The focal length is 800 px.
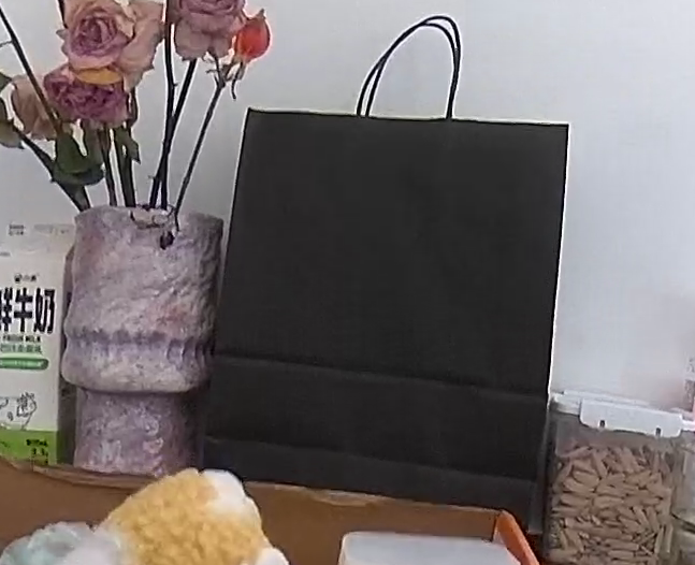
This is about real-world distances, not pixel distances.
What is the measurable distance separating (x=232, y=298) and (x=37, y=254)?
0.636ft

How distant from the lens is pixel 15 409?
65.2 cm

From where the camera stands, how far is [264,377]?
1.962ft

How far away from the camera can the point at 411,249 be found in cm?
59.1

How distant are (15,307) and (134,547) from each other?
486mm

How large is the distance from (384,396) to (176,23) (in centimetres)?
31.7

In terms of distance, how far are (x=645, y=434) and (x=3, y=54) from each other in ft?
2.355

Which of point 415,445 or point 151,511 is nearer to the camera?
point 151,511

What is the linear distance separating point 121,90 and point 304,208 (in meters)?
0.163

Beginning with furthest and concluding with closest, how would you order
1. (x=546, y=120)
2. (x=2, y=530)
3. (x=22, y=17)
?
1. (x=22, y=17)
2. (x=546, y=120)
3. (x=2, y=530)

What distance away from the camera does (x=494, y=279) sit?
571 mm

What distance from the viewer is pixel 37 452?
65.3cm

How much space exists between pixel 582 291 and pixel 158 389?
1.186 ft

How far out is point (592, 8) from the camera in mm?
684

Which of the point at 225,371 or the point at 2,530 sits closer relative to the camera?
the point at 2,530

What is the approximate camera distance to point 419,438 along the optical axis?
1.879 ft

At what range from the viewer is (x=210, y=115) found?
27.21 inches

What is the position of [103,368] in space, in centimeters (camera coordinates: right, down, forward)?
(-19.2, 6.3, 61.0)

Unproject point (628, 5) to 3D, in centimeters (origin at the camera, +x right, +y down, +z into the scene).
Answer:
(25.4, -26.9, 67.8)

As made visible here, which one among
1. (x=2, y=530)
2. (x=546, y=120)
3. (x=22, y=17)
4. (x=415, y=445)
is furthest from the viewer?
(x=22, y=17)

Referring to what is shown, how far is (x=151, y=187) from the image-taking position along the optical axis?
0.622 meters

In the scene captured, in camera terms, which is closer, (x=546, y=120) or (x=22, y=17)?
(x=546, y=120)

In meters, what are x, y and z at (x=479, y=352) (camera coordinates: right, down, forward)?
(0.094, 0.048, 0.568)
